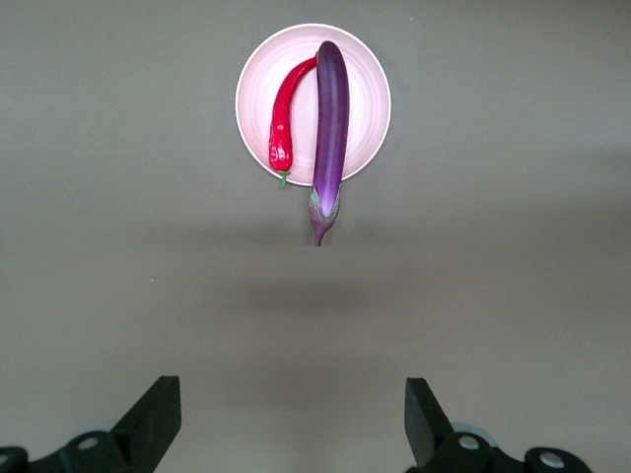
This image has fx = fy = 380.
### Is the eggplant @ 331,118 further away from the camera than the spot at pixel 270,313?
no

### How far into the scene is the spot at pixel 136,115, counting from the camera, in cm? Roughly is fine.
50

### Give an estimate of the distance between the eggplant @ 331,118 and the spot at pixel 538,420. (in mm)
570

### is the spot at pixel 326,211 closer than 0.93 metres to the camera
yes

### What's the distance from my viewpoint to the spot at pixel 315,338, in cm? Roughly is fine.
57

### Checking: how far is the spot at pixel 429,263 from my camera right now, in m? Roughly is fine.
0.55

